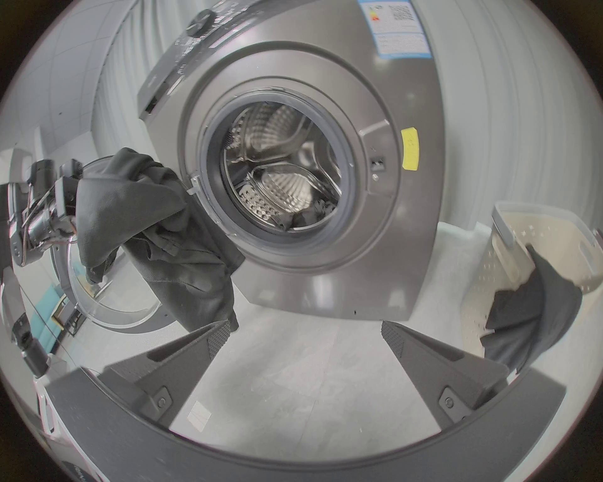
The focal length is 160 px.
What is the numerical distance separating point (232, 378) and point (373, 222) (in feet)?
1.880

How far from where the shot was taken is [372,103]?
15.8cm

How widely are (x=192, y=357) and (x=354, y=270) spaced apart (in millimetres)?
323

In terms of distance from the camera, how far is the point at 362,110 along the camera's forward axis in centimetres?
16.9

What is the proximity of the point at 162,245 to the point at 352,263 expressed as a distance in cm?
31.9

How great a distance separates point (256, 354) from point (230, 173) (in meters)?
0.591

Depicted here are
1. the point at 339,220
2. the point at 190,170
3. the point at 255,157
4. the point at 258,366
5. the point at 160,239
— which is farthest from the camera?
the point at 255,157

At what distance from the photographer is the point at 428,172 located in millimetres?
180

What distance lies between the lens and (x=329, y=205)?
1.792ft

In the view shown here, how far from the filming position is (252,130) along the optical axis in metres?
0.513

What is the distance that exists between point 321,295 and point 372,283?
0.147m

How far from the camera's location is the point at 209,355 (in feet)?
0.246

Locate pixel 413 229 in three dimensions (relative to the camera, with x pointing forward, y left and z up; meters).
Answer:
(0.238, -0.184, 0.019)

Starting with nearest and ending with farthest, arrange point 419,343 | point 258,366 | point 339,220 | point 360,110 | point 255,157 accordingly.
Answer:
1. point 419,343
2. point 360,110
3. point 339,220
4. point 258,366
5. point 255,157

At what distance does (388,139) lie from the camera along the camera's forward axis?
0.180 m

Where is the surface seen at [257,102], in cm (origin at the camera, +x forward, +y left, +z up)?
(20.0, 6.8, 21.2)

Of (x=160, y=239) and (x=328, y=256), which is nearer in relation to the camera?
(x=160, y=239)

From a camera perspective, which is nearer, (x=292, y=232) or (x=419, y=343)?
(x=419, y=343)

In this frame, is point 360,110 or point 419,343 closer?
point 419,343

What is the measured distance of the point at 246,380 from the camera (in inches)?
14.80

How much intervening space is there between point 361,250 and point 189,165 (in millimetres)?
425

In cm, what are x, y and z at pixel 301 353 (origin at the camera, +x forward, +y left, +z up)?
(42.8, 0.2, -33.6)

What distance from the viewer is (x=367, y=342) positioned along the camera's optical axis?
402 millimetres
